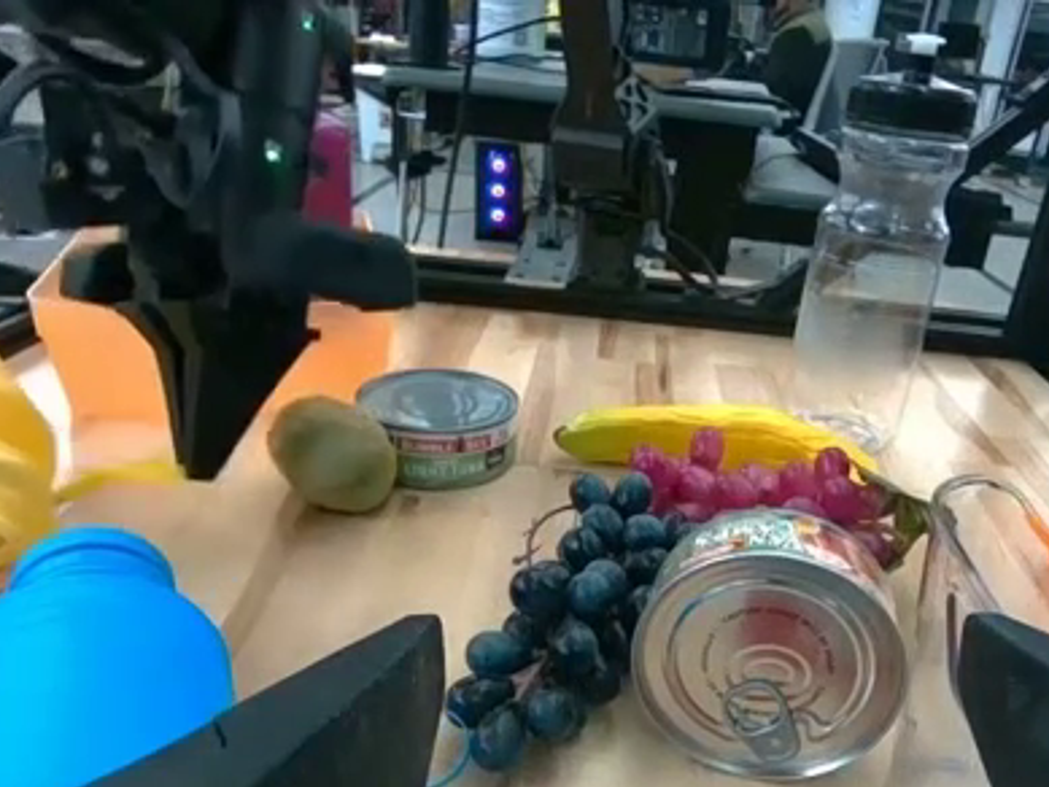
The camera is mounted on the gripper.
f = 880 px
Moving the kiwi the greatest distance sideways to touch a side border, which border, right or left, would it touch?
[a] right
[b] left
a
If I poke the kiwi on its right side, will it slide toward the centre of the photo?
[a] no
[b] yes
a
